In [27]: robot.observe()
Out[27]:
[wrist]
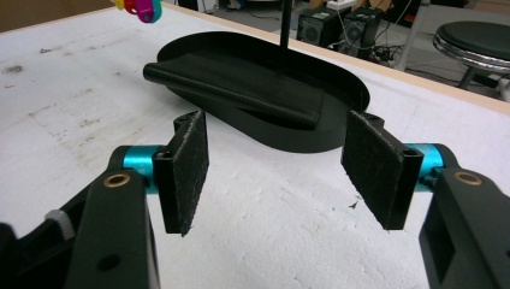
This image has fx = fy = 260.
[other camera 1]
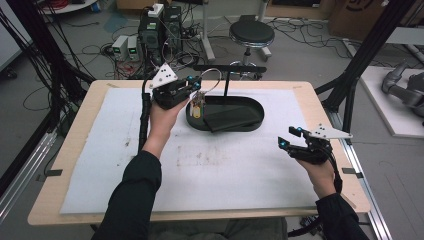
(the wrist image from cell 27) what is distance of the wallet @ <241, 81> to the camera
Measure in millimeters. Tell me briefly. Roughly 287 mm.
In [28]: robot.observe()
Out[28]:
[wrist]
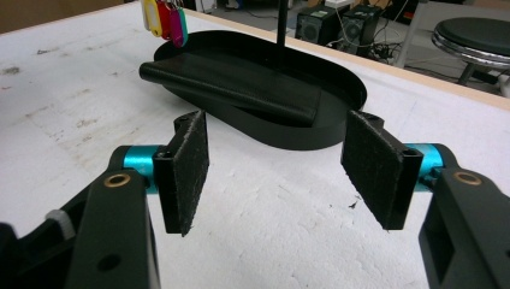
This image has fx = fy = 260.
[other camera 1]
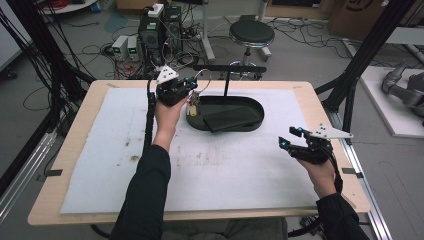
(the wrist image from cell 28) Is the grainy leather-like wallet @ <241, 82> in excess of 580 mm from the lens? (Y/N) N
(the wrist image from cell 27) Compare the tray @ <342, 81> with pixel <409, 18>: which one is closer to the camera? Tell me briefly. That would be the tray @ <342, 81>.
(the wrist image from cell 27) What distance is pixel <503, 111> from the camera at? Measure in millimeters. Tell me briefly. It's about 340 mm away.
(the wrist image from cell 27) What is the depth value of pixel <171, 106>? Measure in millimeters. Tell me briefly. I'd estimate 319 mm.
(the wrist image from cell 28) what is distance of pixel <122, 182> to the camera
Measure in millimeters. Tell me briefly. It's roughly 71 mm from the lens.
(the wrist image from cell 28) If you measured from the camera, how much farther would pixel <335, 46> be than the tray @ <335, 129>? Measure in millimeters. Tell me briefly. 1414 mm behind.
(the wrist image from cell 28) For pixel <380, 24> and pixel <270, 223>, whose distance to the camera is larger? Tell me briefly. My answer is pixel <380, 24>.
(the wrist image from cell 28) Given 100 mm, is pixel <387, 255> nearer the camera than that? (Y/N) N
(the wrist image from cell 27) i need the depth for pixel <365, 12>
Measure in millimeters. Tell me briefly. I'd estimate 1633 mm.
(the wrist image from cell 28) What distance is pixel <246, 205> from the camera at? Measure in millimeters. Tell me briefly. Close to 214 mm.
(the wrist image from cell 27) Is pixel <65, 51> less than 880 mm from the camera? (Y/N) Y
